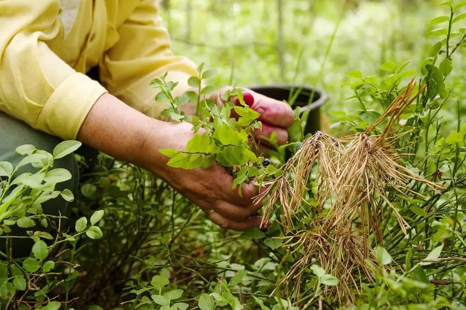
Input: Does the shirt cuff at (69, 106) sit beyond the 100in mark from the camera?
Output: no
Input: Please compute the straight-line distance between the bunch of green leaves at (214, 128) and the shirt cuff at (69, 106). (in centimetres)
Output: ~23.0cm
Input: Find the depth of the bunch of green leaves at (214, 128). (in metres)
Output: ~1.066m
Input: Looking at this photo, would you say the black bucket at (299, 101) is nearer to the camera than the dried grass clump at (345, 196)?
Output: no
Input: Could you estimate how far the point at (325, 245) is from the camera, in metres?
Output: ~1.027m
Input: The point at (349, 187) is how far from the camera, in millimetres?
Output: ~1005mm
